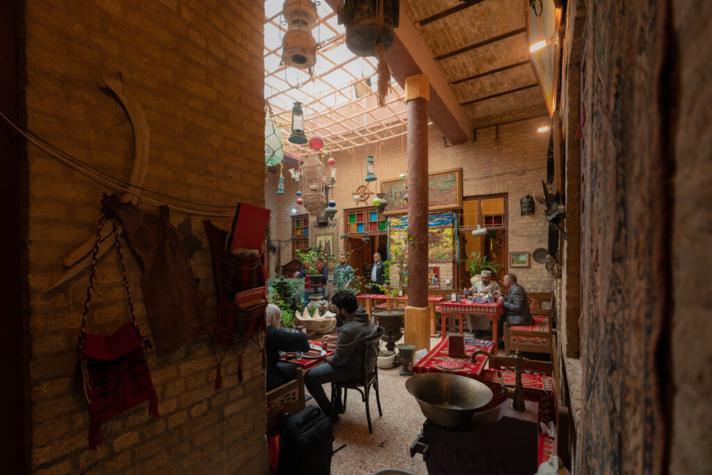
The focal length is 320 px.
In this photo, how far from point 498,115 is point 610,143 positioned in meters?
8.58

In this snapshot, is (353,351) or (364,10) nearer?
(364,10)

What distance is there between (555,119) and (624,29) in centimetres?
284

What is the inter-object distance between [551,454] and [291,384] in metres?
2.14

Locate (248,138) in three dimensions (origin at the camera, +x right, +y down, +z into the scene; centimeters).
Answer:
(-86, -80, 256)

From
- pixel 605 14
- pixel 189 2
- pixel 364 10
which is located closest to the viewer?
pixel 605 14

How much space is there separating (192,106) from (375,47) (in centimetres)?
179

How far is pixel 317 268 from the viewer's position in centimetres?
1030

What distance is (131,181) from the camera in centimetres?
182

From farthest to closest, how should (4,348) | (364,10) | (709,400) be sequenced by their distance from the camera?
(364,10) > (4,348) > (709,400)

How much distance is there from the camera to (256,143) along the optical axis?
2.63 metres

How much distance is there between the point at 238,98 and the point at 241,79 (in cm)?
16

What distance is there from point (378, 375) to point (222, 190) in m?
3.68

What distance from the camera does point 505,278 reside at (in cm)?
595

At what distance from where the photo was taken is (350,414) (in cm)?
374

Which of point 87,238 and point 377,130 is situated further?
point 377,130

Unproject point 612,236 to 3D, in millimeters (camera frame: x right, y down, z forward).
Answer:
(466, -3, 583)

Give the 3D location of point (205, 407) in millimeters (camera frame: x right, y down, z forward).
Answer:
(-1031, 1163, 2195)

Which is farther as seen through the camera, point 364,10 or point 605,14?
point 364,10

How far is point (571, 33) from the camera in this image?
175cm

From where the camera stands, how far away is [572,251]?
207 cm

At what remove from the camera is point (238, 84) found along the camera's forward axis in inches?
97.9

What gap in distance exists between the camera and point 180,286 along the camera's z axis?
2033 mm
